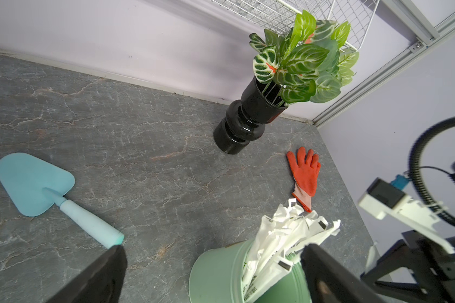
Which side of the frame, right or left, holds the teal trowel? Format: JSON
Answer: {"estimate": "left"}
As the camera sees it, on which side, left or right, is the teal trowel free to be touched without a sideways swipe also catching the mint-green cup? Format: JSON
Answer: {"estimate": "left"}
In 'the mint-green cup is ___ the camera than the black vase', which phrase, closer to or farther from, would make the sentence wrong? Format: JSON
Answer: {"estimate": "farther from"}
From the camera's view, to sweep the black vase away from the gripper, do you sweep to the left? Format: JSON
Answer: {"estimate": "no"}
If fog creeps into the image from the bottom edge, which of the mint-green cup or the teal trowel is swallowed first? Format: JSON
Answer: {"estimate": "the mint-green cup"}
